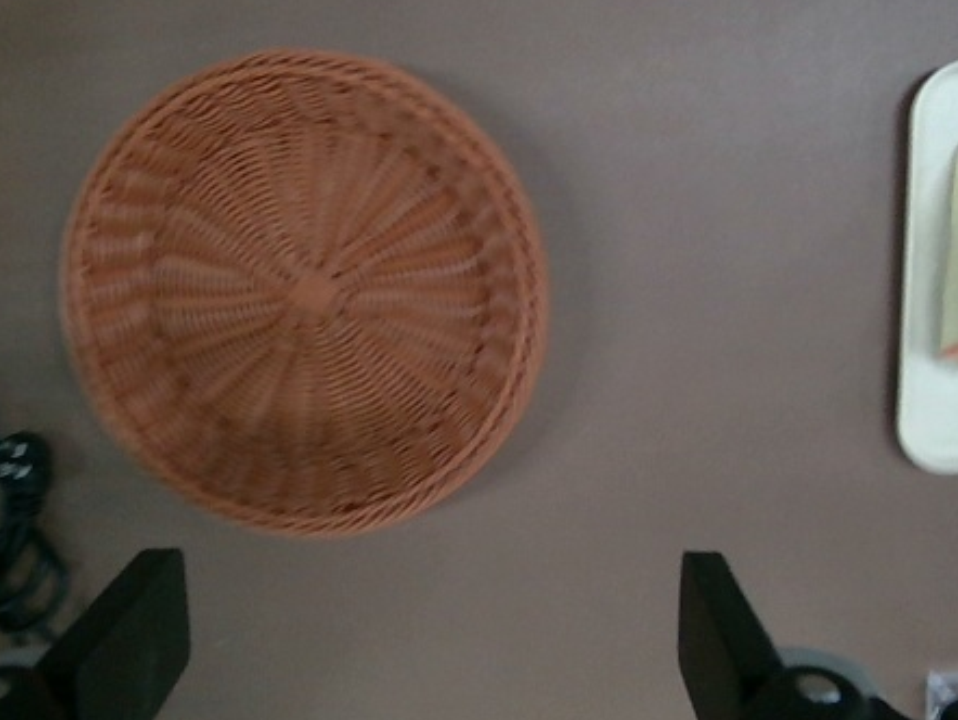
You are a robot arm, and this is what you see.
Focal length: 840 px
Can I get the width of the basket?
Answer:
The basket: about 28.8 cm.
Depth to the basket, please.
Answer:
Roughly 53.8 cm from the viewpoint.
